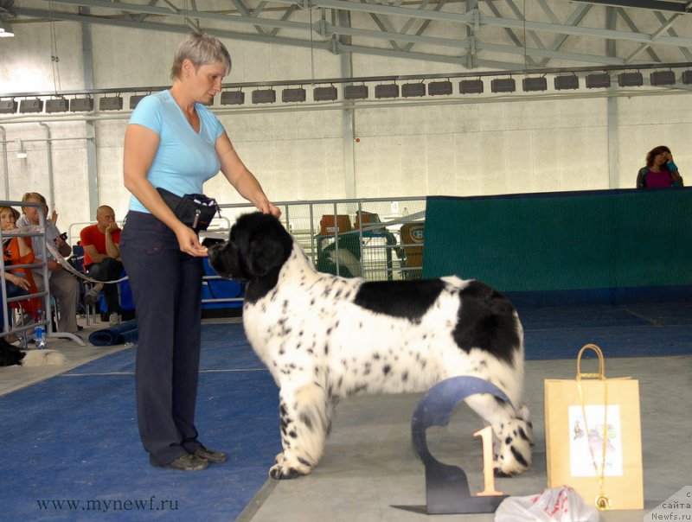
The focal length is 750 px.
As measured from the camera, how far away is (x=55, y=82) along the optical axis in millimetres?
20406

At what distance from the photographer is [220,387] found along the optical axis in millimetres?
5379

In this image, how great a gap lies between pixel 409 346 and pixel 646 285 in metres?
6.99

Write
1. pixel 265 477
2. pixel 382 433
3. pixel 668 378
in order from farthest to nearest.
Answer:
pixel 668 378, pixel 382 433, pixel 265 477

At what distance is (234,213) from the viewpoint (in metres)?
17.3

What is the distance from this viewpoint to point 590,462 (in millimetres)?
2693

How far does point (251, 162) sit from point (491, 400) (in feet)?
58.6

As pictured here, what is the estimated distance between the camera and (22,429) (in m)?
4.36

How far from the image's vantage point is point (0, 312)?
7.43 m

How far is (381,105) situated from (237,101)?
400 cm

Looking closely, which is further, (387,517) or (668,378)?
(668,378)

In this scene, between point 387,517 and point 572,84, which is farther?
point 572,84

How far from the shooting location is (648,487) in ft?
9.50

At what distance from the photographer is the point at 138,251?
3.30m

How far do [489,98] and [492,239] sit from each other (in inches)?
445

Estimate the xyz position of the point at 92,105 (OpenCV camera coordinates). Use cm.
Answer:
(-633, -391, 1886)

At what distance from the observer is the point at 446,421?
276cm

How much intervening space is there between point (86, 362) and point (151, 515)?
14.0ft

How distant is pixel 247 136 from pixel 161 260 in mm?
17419

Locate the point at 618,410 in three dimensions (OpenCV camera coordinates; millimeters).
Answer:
(967, 530, 2678)

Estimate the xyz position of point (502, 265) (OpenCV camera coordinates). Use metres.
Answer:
(1.92, 0.06, 9.20)

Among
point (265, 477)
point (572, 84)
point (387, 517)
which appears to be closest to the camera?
point (387, 517)
